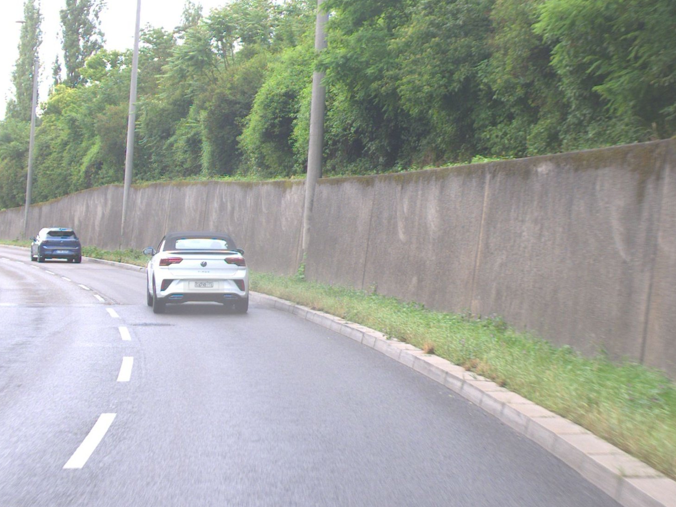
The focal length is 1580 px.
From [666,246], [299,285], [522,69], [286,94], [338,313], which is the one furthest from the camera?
[286,94]

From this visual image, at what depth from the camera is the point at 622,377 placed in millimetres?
13171

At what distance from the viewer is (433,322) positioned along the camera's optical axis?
20398 millimetres

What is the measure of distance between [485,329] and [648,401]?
838 cm

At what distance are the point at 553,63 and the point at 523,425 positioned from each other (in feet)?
41.2

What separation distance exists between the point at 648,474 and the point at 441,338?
981 cm

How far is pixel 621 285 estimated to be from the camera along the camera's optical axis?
616 inches

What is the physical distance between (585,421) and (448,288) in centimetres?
1298

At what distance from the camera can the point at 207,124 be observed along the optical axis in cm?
6454

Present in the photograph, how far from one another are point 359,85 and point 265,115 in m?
14.1

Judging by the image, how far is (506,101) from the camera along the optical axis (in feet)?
93.4

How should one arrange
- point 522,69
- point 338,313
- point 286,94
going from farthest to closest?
point 286,94, point 338,313, point 522,69

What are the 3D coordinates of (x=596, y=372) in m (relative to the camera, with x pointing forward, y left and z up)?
(14.31, -2.34, -1.07)

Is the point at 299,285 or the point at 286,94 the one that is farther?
the point at 286,94

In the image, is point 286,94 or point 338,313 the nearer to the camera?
point 338,313

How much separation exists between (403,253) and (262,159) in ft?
88.3

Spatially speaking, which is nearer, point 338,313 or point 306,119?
point 338,313

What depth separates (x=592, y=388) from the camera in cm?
1249

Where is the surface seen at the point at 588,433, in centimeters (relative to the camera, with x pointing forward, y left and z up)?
(1118, -177, -126)

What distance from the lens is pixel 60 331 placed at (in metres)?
23.5

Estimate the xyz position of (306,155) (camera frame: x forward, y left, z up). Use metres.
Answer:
(46.50, 0.93, 2.86)

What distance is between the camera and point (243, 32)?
208 ft

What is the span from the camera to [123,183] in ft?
248
